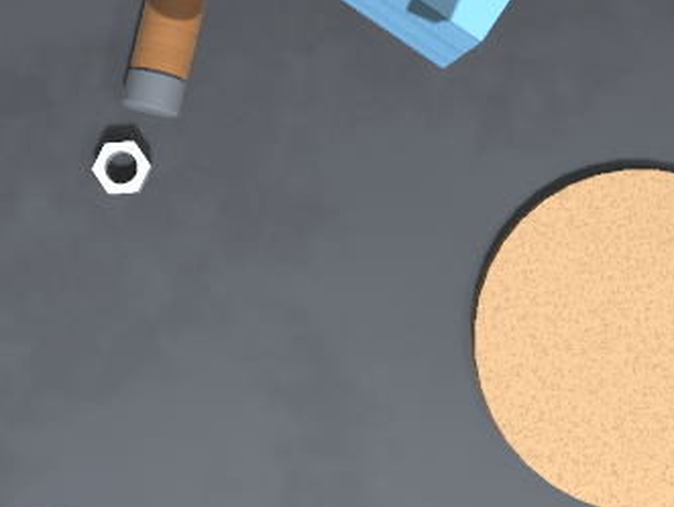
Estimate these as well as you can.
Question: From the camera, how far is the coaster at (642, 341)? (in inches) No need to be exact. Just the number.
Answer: 10

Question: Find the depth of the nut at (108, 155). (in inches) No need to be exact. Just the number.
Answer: 9

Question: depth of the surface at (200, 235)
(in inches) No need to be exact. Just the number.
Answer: 9

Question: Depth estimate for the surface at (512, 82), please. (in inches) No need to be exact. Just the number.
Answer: 10

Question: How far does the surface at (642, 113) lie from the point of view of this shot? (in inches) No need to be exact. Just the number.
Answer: 10

